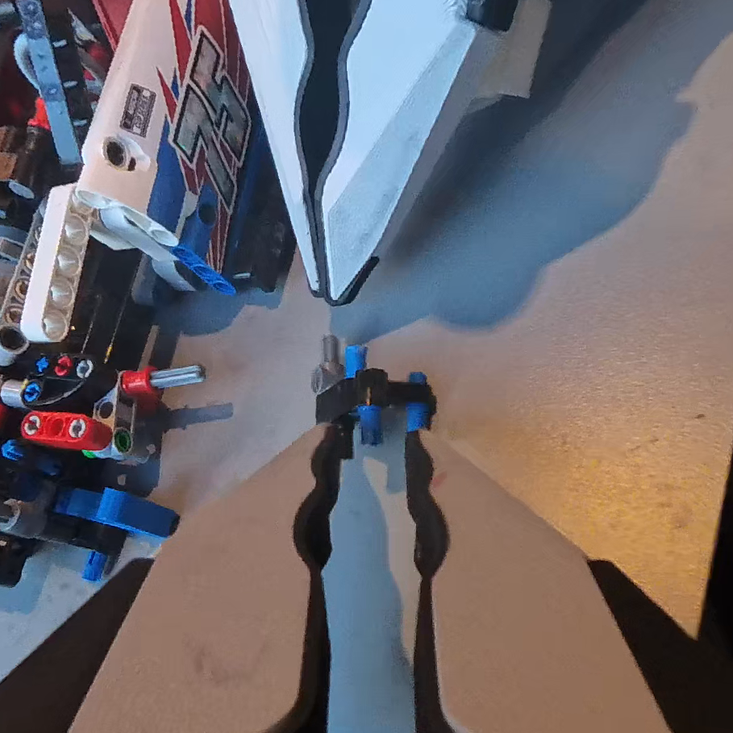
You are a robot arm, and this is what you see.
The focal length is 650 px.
Between the surface at (610, 226) and the surface at (108, 320), the more distant from the lens is the surface at (108, 320).
Along the camera's viewing axis, the surface at (216, 479) is 17.4cm out.
In camera coordinates, the surface at (597, 37) has a depth of 19.0cm.
